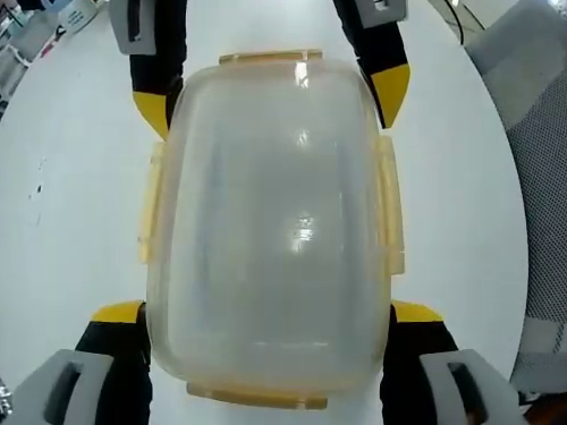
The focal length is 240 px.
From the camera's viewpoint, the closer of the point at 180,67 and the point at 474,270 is the point at 180,67.
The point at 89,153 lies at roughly 20.2 cm from the camera.
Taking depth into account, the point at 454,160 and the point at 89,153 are 37.3 cm apart.
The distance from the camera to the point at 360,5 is 6.4 cm.
